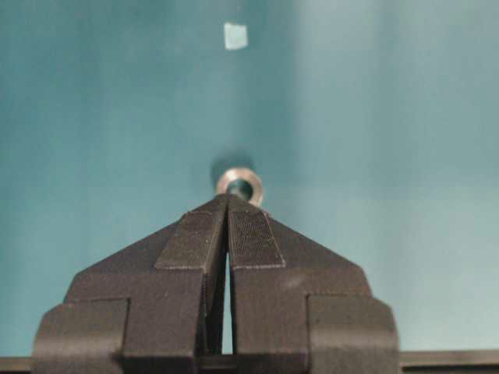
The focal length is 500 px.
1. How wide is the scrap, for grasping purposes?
1.2 cm
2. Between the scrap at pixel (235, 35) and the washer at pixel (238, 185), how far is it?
7.8 cm
